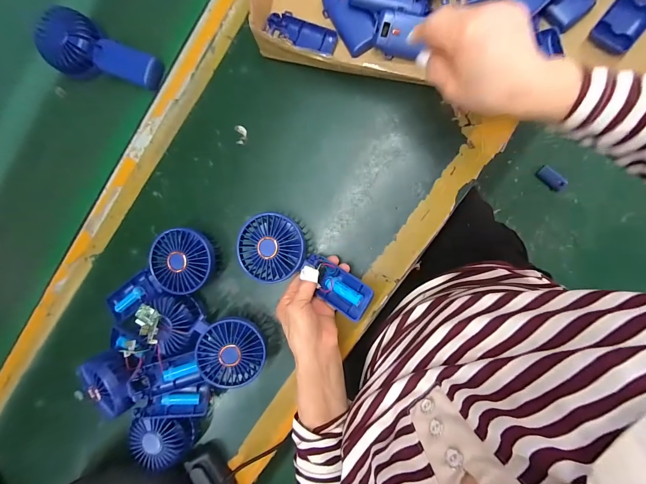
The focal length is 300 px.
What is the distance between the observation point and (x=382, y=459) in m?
0.24

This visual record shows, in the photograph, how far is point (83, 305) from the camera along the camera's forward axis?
0.48 metres

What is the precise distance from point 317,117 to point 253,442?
1.535ft

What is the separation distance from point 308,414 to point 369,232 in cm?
23.2

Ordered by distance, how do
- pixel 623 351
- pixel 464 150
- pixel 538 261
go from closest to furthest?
pixel 623 351, pixel 464 150, pixel 538 261

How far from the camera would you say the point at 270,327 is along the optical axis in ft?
1.41

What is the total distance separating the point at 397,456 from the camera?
231 millimetres

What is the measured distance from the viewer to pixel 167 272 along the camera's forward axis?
1.319 ft

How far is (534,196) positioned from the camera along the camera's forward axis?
106.1 centimetres

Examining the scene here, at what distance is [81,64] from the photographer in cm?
43.8

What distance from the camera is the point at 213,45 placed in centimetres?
41.6

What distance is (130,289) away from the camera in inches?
17.55

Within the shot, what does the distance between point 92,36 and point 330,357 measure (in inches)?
21.89

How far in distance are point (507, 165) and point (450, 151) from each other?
2.808 feet

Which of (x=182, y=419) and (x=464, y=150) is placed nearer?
(x=464, y=150)

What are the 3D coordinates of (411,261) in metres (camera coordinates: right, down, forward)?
(0.113, 0.025, 0.384)

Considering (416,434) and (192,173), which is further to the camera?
(192,173)

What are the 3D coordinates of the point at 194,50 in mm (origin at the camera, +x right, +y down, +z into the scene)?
(-183, -274, 427)

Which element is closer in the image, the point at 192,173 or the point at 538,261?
the point at 192,173

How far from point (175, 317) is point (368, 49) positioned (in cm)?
43.0

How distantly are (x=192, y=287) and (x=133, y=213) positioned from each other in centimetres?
16.3

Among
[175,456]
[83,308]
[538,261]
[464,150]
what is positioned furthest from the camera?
[538,261]

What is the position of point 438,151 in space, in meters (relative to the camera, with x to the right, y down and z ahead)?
(0.146, -0.114, 0.376)
